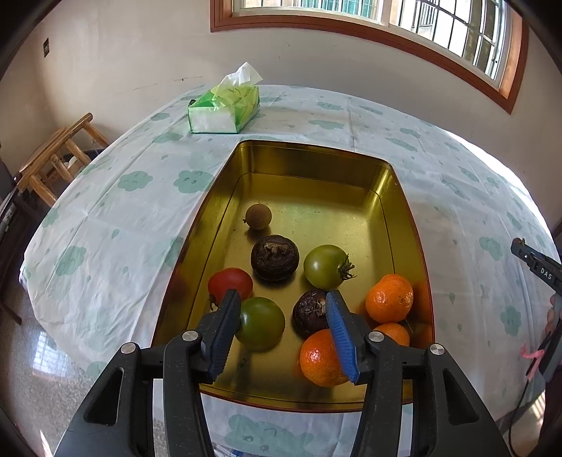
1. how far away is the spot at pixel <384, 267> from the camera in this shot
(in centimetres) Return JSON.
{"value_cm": 19.0}
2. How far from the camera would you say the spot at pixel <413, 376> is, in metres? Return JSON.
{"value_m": 0.062}
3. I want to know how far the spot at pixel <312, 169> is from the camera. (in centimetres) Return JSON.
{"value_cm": 24.3}
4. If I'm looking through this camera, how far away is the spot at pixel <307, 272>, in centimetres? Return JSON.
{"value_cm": 16.3}
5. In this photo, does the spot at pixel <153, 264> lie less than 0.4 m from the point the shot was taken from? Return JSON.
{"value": true}
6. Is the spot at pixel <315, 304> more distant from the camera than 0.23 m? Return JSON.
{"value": false}
